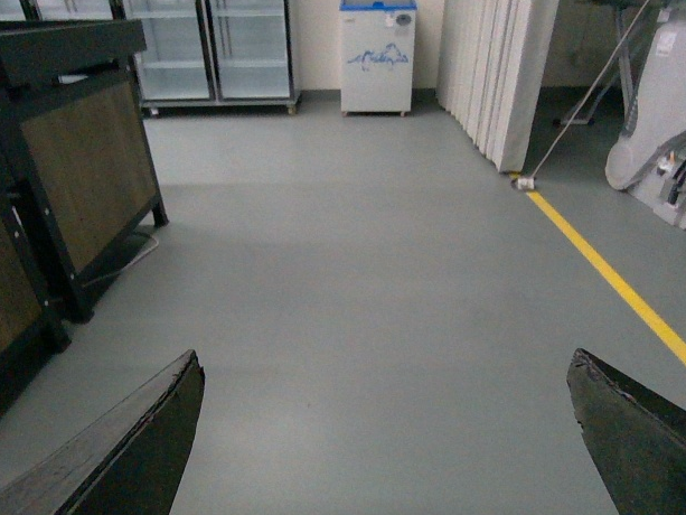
the surface at (64,466) distance from viewpoint (centimetres)	6.3
the surface at (13,176) distance from viewpoint (centimetres)	106.7
the surface at (661,406) distance from viewpoint (centimetres)	7.8
the surface at (56,475) distance from viewpoint (centimetres)	6.1
the surface at (162,503) distance from viewpoint (centimetres)	8.1
